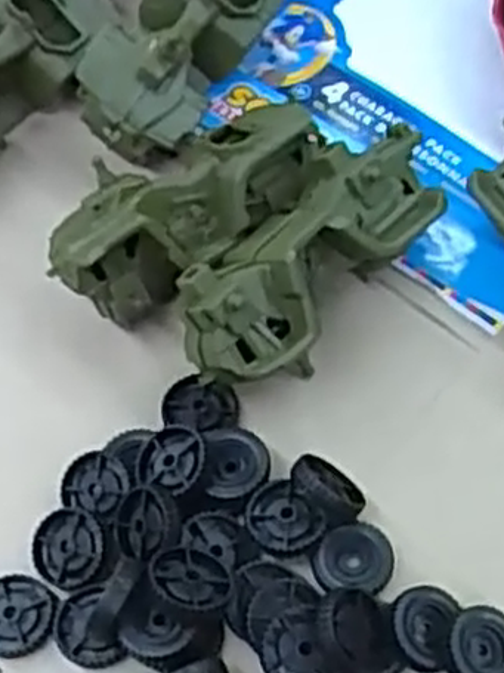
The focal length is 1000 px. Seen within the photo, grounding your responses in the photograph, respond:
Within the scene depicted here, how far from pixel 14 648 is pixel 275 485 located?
16.6 centimetres

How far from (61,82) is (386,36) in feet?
0.784

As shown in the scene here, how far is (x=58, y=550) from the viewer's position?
54.9 cm

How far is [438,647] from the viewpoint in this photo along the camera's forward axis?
0.497 m

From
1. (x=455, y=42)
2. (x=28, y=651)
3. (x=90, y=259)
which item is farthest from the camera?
(x=455, y=42)

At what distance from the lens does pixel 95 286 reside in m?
0.604

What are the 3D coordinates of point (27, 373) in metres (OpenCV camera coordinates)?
(-0.135, 0.024, 0.621)

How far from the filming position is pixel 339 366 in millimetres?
613

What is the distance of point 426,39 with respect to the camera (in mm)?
779

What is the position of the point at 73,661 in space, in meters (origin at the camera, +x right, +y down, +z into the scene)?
(-0.096, 0.173, 0.520)

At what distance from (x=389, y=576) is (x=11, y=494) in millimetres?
218

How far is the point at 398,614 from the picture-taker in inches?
19.75

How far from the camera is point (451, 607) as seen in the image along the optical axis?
50.2 cm

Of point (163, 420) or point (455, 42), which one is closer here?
point (163, 420)

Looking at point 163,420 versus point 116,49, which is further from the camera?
point 116,49

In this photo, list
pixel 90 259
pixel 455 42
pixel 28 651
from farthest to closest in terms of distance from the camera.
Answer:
pixel 455 42
pixel 90 259
pixel 28 651

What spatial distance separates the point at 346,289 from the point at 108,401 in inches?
6.39

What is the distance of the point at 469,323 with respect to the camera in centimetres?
62.1

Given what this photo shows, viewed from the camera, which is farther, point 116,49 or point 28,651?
point 116,49

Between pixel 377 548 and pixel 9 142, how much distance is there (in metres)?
0.399

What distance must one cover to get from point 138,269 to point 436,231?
0.196 meters

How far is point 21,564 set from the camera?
1.797 feet

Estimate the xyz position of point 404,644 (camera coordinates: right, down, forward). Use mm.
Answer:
(78, 158, 497)
